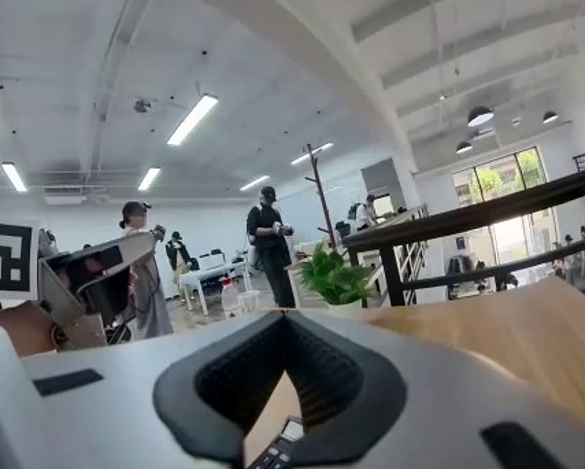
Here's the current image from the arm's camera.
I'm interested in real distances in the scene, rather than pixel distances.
Straight-line distance, point <218, 85> to point <234, 30>: 1.1 meters.
Point <177, 69> lies at roughly 2.2 meters from the camera.
The distance from the camera to point <289, 119> minus the distance to point <218, 85> comes out to 1.8 meters.
Comparing point <306, 194> and point <234, 30>, the smaller distance from the camera belongs to point <234, 30>.
